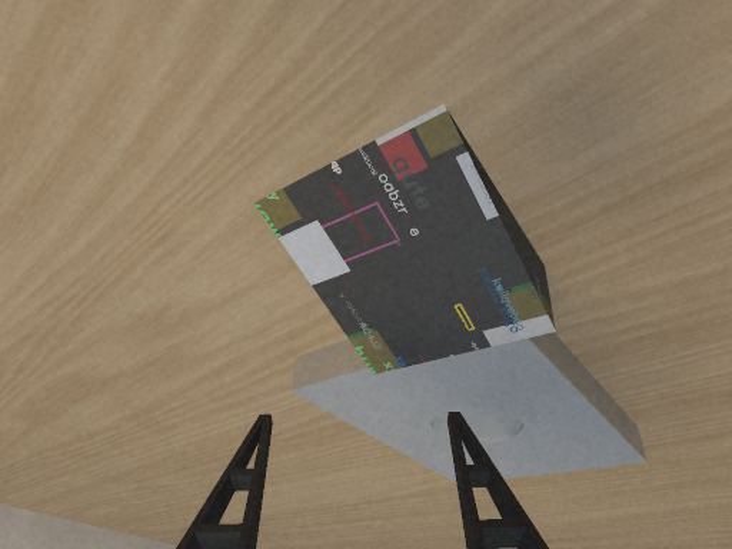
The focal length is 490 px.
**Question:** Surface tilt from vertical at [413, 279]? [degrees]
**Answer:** 70 deg.

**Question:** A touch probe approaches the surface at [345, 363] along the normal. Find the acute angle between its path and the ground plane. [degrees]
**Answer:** 0 deg.

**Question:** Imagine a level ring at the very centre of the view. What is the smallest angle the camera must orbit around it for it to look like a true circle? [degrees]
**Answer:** 52 deg.

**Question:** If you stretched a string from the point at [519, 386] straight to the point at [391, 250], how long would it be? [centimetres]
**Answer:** 11.3 cm.

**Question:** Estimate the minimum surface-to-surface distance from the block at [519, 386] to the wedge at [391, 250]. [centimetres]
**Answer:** 0.4 cm.

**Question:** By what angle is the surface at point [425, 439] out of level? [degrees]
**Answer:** 0 deg.

